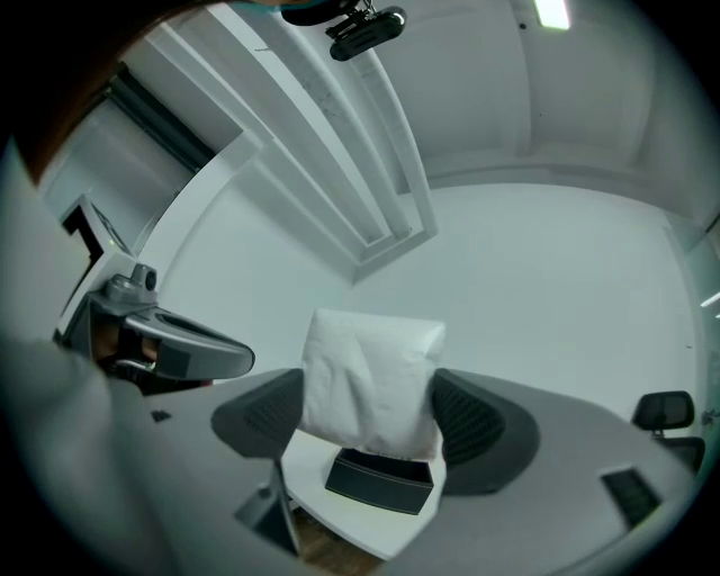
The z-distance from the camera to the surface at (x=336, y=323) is 0.099 m.
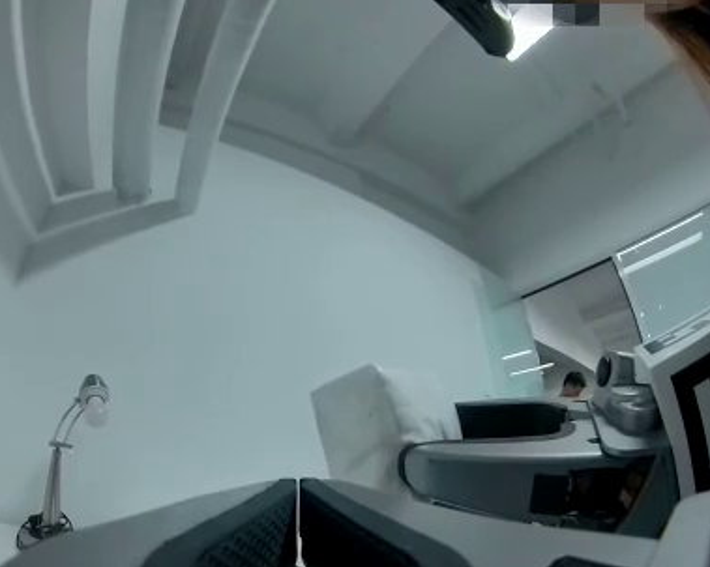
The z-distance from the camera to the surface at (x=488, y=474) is 0.100 m.
